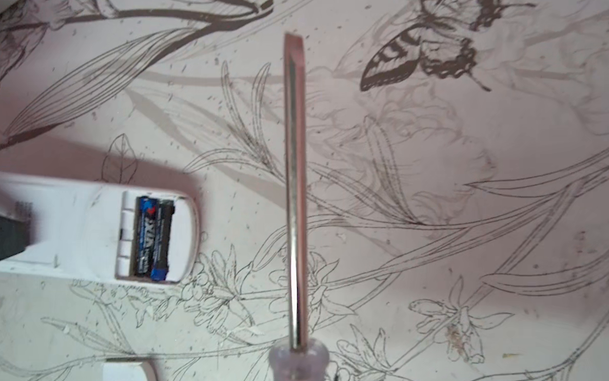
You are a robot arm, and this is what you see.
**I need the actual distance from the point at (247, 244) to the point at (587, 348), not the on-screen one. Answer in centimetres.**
The 3D distance between the point at (247, 244) and the point at (587, 348) comes to 17.5 cm.

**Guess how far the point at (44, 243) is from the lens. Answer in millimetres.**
Measured from the camera, the point at (44, 243) is 212 mm away.

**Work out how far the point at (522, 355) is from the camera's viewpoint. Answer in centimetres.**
Measured from the camera, the point at (522, 355) is 16.3 cm away.

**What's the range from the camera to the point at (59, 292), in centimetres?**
The range from the camera to the point at (59, 292) is 23.7 cm.

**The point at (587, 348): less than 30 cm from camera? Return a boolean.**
true

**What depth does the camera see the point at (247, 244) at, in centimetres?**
The camera sees the point at (247, 244) at a depth of 20.7 cm.

